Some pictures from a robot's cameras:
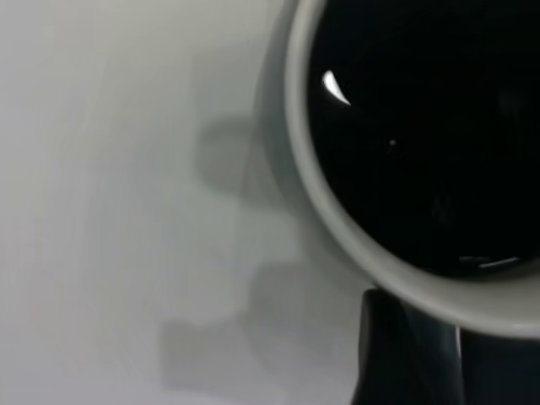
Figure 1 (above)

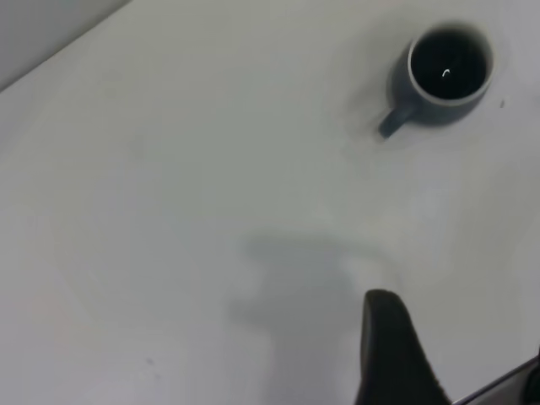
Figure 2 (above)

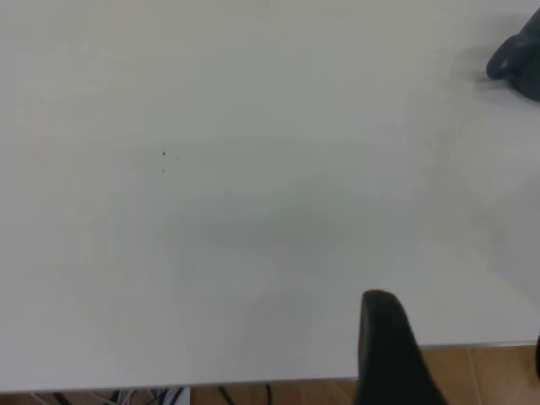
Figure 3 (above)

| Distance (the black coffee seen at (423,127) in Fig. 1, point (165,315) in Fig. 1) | 11.8 cm |
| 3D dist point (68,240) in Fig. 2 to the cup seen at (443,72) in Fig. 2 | 46.3 cm |
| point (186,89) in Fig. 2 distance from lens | 61.4 cm |
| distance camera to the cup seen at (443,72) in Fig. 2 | 54.1 cm |
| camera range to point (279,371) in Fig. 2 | 57.8 cm |
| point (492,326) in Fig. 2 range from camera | 55.6 cm |
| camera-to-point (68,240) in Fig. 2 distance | 61.9 cm |
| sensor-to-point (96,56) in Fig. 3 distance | 60.9 cm |
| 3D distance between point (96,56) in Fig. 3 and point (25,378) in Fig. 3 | 36.1 cm |
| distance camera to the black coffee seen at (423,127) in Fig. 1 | 17.3 cm |
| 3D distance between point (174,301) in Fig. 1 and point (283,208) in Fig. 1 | 5.6 cm |
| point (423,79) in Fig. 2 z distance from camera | 54.4 cm |
